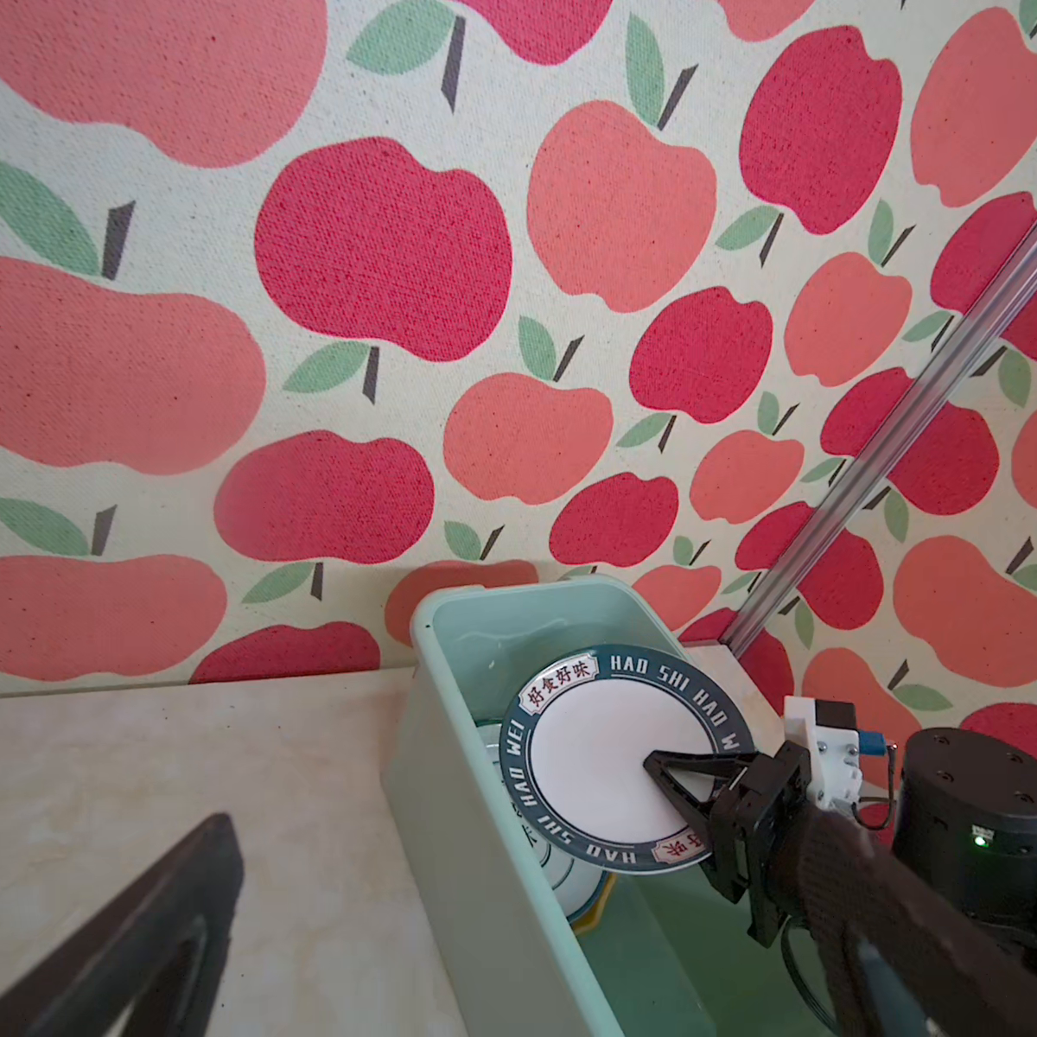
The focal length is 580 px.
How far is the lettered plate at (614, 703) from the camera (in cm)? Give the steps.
Physical size ≈ 16.7 cm
Opposite edges: (575, 858), (663, 653)
Apparent size = √((663 − 575)² + (858 − 653)²) = 223 px
Depth = focal length × physical size ÷ apparent size = 580 × 16.7 ÷ 223 = 43.4 cm
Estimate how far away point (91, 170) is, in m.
0.316
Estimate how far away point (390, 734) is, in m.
0.574
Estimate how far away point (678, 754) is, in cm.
40.2
